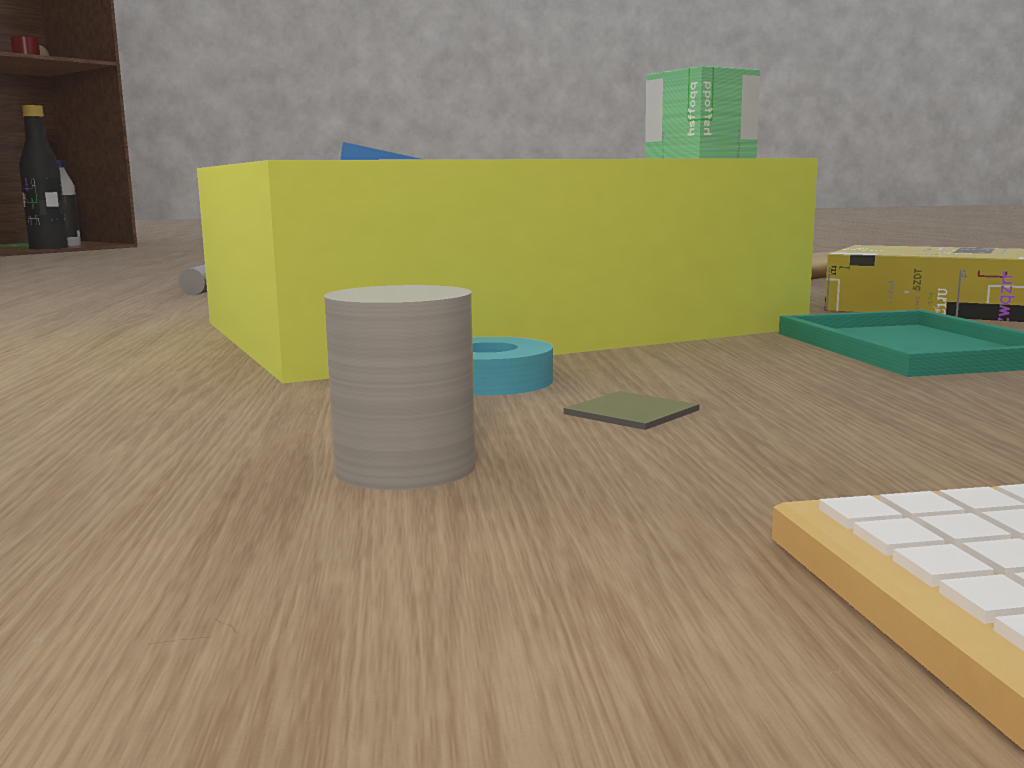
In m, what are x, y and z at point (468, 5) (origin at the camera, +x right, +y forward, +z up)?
(-0.134, 2.896, 1.168)

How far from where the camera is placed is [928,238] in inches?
62.97

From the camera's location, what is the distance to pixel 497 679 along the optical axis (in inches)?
8.20

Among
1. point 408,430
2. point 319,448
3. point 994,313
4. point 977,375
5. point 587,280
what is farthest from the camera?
point 994,313

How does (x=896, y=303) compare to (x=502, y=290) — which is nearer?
(x=502, y=290)

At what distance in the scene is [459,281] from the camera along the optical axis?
0.55m

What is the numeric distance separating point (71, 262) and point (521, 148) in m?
1.87

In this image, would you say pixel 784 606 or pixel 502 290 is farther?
pixel 502 290

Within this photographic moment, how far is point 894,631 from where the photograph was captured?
0.716 feet

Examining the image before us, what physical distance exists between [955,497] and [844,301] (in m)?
0.51

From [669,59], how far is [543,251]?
2.65 m

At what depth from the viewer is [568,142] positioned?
3.02m

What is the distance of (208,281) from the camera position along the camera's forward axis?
0.73 metres

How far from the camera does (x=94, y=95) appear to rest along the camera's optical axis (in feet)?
5.42

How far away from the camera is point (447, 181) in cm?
53.8

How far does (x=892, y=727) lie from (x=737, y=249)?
1.589 feet

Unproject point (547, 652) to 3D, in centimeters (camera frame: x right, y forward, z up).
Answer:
(0.8, 22.0, -6.3)

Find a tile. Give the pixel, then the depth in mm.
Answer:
[631,409], 436 mm
